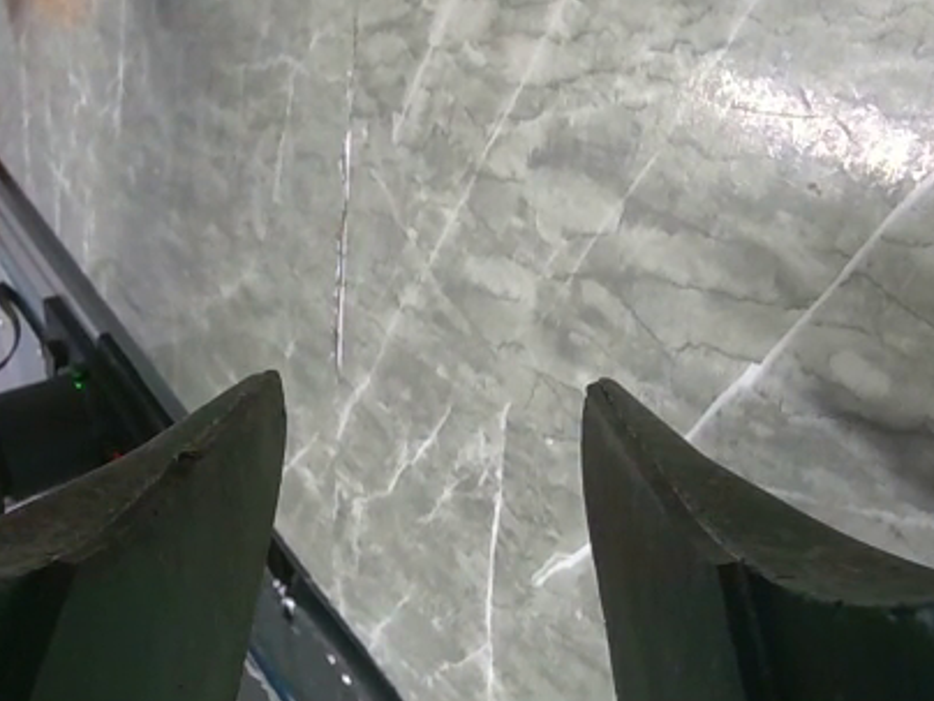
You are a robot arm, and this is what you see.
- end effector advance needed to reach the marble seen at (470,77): 8.4 centimeters
